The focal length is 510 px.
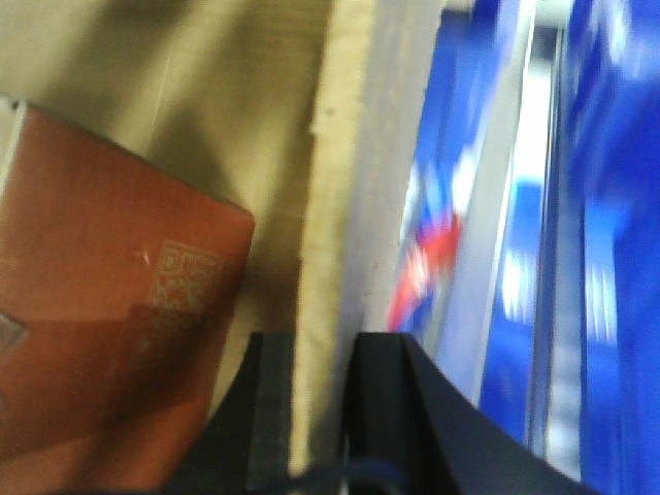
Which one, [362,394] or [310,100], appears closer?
[362,394]

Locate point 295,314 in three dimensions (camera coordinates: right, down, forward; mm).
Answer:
(-17, 42, 256)

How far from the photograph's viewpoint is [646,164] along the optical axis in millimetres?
509

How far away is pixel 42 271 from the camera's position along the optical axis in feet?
0.418

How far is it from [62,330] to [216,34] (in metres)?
0.196

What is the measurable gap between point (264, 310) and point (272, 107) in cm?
10.6

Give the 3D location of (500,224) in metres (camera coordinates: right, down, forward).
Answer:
(0.156, -0.006, 0.465)

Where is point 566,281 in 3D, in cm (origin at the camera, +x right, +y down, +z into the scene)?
(21.0, 4.4, 45.2)

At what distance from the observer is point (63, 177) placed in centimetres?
12.9

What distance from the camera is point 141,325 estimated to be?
0.170 meters

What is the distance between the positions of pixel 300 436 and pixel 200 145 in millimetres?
215

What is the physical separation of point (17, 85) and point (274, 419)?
285 millimetres

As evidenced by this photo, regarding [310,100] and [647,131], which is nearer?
[310,100]

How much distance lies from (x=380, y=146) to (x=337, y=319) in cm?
4.0

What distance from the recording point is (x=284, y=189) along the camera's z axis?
264mm

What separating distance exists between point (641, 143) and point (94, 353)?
50.6 centimetres

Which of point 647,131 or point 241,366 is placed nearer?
point 241,366

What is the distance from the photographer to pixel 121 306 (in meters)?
0.158

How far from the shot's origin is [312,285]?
0.246ft

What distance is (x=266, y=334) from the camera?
4.18 inches

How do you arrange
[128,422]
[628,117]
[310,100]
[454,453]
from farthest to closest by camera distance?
1. [628,117]
2. [310,100]
3. [128,422]
4. [454,453]

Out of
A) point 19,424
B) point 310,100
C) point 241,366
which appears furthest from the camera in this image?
point 310,100

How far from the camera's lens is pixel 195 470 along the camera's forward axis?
2.74 inches
